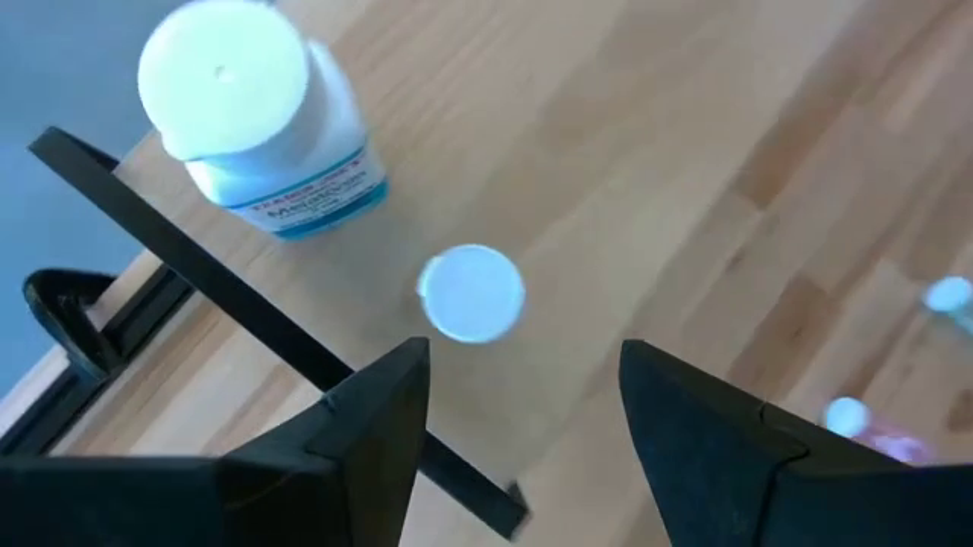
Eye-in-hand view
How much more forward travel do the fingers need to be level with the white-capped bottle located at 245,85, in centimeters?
2.4 cm
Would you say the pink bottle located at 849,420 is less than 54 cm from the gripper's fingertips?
Yep
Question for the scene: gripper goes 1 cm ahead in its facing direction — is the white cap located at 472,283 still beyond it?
Yep
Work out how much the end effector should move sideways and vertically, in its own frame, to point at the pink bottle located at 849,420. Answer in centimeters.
23.2 cm right, 14.7 cm down
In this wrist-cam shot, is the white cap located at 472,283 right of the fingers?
Nope
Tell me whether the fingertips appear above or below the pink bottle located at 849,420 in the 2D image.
Above
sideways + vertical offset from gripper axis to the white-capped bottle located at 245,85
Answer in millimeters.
66 mm left, 59 mm up
